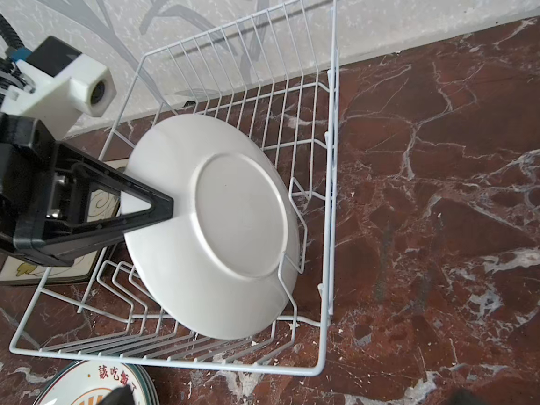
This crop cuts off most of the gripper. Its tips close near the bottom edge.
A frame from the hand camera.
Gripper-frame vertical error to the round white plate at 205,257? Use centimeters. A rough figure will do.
You'd move 5 centimeters down.
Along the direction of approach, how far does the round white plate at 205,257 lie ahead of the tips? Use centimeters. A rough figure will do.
I'd say 16 centimeters.
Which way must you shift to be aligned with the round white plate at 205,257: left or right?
Easy: left.
